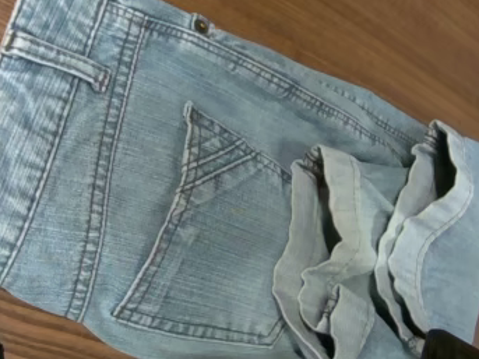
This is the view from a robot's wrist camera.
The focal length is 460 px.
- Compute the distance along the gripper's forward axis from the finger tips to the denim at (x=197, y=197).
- 17.2 cm
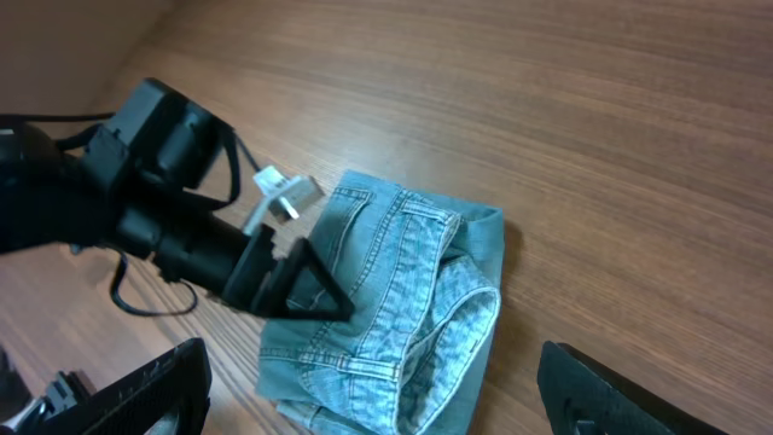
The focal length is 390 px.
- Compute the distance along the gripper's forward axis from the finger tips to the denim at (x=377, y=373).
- 14.2 cm
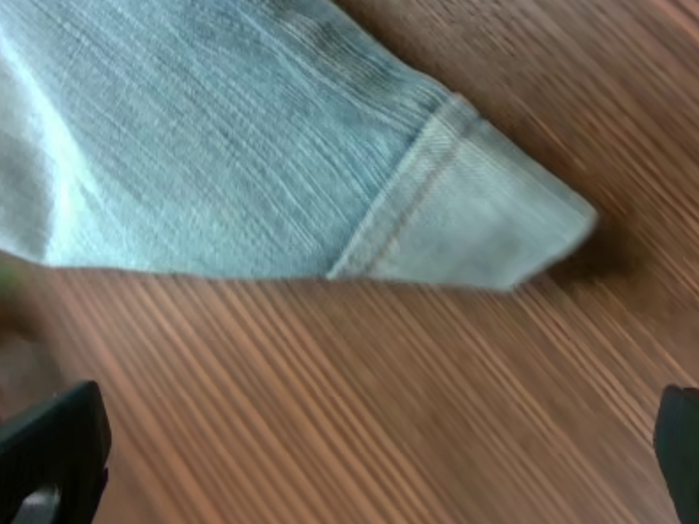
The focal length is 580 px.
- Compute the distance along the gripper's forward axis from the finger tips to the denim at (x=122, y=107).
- 9.6 cm
